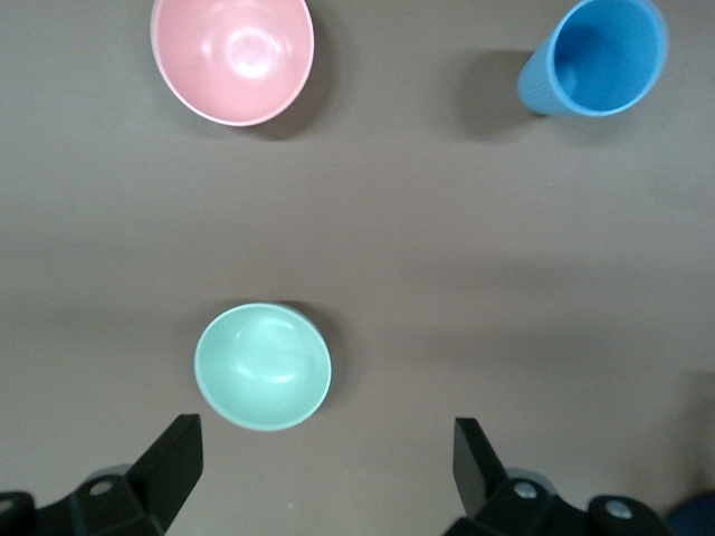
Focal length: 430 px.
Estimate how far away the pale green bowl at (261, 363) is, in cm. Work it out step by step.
True size: about 13.7 cm
Opposite edges: (194, 366), (331, 366)
Size in pixels = 331 - 194 = 137 px
Depth = focal length * true size / size in pixels = 430 * 13.7 / 137 = 43.0 cm
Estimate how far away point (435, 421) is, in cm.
49.4
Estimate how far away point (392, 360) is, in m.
0.48
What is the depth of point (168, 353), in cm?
48.2
